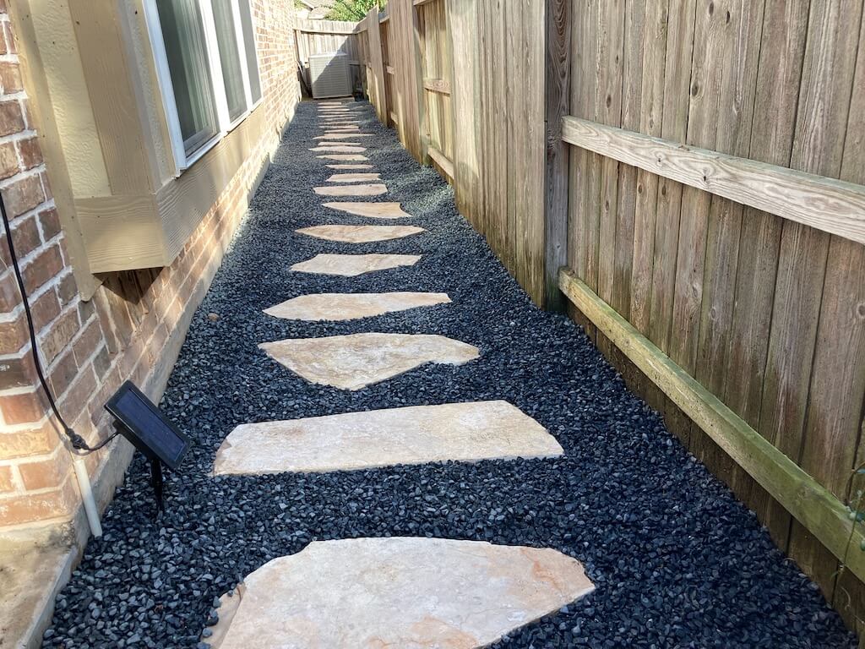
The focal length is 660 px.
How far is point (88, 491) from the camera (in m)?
1.711
